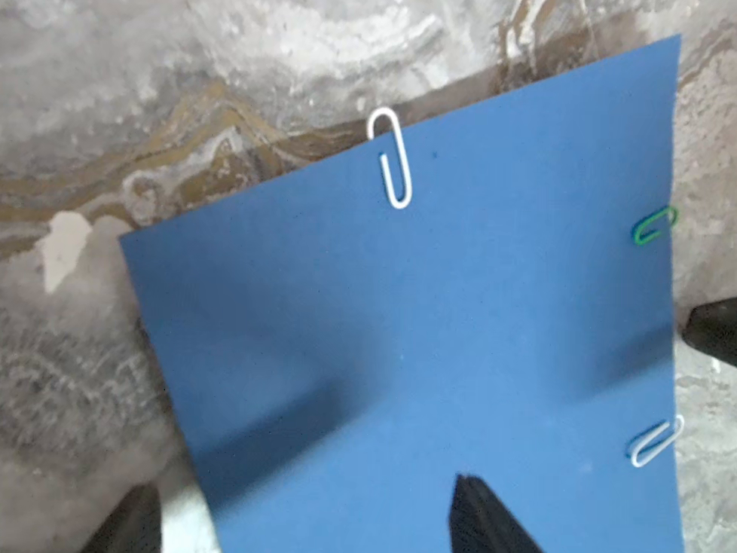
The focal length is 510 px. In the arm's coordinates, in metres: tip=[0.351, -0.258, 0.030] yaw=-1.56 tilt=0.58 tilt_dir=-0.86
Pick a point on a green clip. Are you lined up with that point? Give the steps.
Green clip: pixel (668, 212)
Where the gripper would land: (279, 464)
Offset right in the image ≈ 0.125 m
Offset up in the image ≈ 0.044 m
Image right, in the arm's axes = (cos(yaw), sin(yaw)) = (cos(-1.56), sin(-1.56)) = (0.011, -1.000)
Image up, in the arm's axes = (-sin(yaw), cos(yaw)) = (1.000, 0.011)
Move = offset right × image right + offset up × image up = 0.125 × (0.011, -1.000) + 0.044 × (1.000, 0.011) = (0.045, -0.125) m
New position = tip + move = (0.351, -0.258) + (0.045, -0.125) = (0.396, -0.383) m
Length of the move = √(0.045² + (-0.125)²) = 0.133 m
Lined up (within 0.02 m)? 0.133 ≥ 0.02, so no
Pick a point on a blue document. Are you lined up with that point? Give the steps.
Blue document: pixel (387, 350)
Where the gripper would land: (279, 464)
Offset right in the image ≈ 0.026 m
Offset up in the image ≈ 0.019 m
Image right, in the arm's axes = (cos(yaw), sin(yaw)) = (cos(-1.56), sin(-1.56)) = (0.011, -1.000)
Image up, in the arm's axes = (-sin(yaw), cos(yaw)) = (1.000, 0.011)
Move = offset right × image right + offset up × image up = 0.026 × (0.011, -1.000) + 0.019 × (1.000, 0.011) = (0.019, -0.026) m
New position = tip + move = (0.351, -0.258) + (0.019, -0.026) = (0.370, -0.284) m
Length of the move = √(0.019² + (-0.026)²) = 0.032 m
Lined up (within 0.02 m)? 0.032 ≥ 0.02, so no
